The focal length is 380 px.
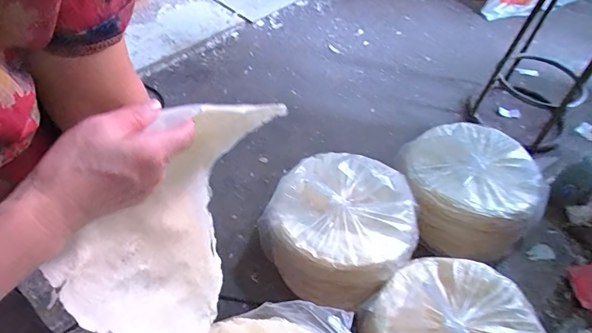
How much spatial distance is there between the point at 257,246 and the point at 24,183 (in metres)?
0.96

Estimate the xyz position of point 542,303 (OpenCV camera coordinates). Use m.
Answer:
(0.685, 0.383, 1.056)

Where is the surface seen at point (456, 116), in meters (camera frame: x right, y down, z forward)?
(0.610, -0.190, 1.445)

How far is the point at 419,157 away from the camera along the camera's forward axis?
1132mm

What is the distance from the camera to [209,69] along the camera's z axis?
70.02 inches

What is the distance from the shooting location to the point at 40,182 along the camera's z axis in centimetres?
23.2

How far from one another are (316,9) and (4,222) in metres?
2.23

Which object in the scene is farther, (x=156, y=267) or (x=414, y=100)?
(x=414, y=100)

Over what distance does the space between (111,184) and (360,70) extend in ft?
5.35

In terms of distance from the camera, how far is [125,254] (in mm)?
349

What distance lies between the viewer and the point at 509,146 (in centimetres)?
113.9

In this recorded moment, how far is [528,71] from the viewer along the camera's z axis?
1.52m

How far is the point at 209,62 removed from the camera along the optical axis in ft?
5.93

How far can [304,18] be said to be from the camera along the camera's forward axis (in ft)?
6.90

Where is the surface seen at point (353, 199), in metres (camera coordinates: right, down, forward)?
(0.149, 0.086, 0.986)

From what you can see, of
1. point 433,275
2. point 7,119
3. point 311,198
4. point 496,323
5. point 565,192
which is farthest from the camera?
point 565,192

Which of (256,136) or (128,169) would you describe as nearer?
(128,169)

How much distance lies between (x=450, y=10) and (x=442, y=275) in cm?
168.4

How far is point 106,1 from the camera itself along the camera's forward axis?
266 millimetres

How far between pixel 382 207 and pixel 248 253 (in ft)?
1.44

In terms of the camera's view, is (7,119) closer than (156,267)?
Yes

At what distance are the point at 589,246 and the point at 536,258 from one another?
0.504 ft

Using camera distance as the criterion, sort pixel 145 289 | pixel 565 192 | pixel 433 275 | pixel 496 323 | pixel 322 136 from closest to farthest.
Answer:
pixel 145 289 → pixel 496 323 → pixel 433 275 → pixel 565 192 → pixel 322 136
